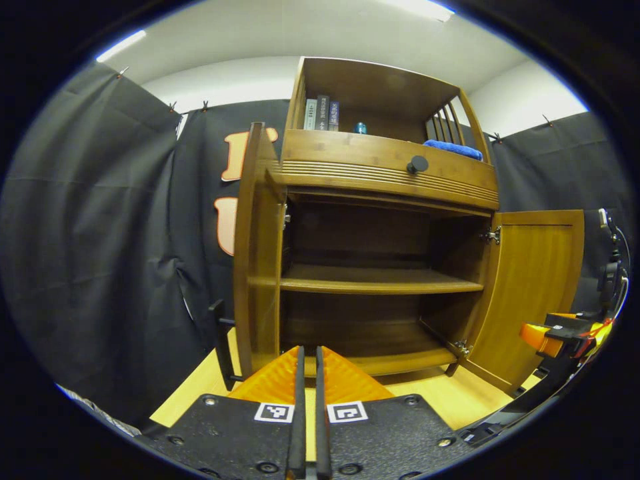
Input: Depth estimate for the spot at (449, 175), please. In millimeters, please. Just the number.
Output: 404
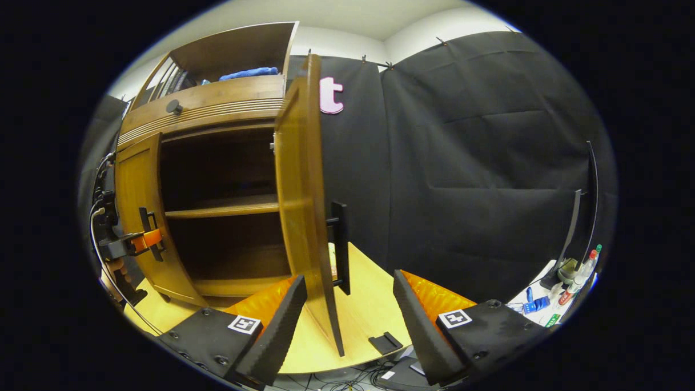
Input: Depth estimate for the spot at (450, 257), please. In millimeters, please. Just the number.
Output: 781
